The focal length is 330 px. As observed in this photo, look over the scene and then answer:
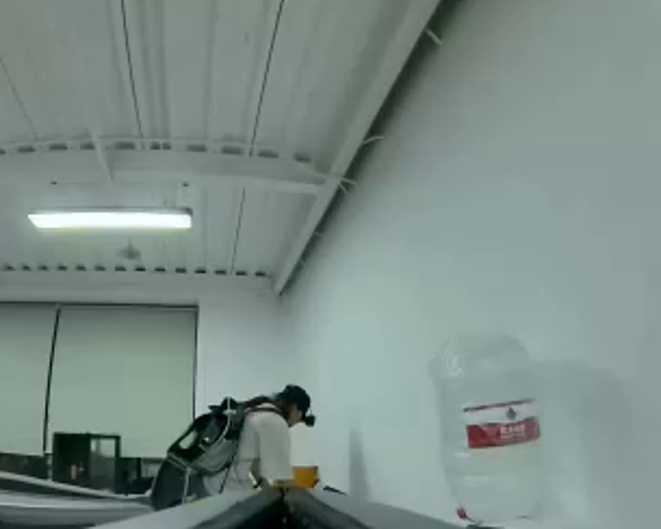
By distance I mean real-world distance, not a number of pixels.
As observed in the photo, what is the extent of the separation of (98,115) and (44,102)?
34.2 centimetres

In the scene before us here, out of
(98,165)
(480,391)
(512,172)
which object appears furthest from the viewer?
(98,165)

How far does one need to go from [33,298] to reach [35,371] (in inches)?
34.10

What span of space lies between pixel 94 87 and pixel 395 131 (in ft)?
5.538

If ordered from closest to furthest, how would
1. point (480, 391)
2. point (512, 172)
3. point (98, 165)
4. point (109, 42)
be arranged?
1. point (480, 391)
2. point (512, 172)
3. point (109, 42)
4. point (98, 165)

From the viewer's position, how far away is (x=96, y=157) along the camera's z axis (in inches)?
73.01

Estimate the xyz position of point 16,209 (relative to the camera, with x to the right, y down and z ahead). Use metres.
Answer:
(-2.624, -0.601, 2.113)

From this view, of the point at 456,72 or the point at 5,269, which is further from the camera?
the point at 5,269

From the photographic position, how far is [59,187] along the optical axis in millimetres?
2051

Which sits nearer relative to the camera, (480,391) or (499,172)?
(480,391)

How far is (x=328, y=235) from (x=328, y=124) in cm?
90.6

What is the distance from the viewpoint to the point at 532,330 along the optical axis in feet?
2.989

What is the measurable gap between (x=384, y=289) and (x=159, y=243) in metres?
2.315

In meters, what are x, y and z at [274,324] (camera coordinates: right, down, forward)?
(-0.622, 0.653, 3.552)

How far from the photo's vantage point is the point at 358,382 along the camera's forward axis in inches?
76.26

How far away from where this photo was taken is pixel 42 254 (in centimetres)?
275.9

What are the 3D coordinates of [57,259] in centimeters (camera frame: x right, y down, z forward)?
(-291.5, -17.6, 288.7)

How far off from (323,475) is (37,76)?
129.17 inches

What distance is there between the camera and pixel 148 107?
5.685 ft

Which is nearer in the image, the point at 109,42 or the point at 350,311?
the point at 109,42

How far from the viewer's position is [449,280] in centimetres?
130.6

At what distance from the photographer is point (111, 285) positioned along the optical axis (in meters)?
3.232

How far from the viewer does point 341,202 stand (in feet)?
8.237
